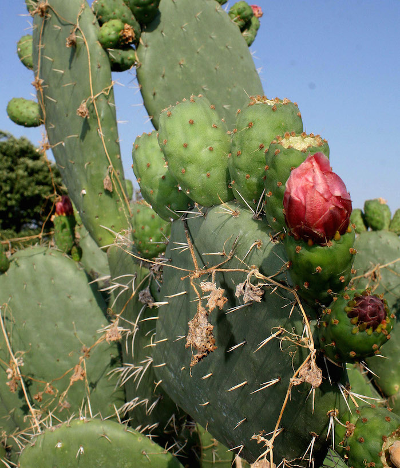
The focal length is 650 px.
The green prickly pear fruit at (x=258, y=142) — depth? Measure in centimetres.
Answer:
Maybe 42.0 centimetres.
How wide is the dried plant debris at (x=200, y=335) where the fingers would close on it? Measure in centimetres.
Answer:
It's about 1.7 centimetres across.
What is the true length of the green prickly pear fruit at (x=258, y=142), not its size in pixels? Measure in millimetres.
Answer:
Maybe 71 millimetres.
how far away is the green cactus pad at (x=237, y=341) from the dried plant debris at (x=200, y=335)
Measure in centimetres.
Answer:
~3.0 centimetres
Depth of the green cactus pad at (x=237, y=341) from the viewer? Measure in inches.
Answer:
17.3 inches from the camera.
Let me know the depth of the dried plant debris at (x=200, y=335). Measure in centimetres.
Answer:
It's 42.5 centimetres away.
